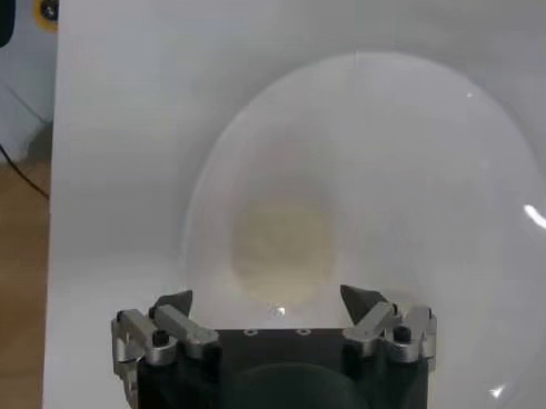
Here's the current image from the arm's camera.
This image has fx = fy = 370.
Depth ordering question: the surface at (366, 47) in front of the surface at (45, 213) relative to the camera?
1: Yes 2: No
1
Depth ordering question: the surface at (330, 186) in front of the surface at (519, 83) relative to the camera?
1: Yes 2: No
1
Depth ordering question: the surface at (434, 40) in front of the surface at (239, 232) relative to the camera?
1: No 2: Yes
1
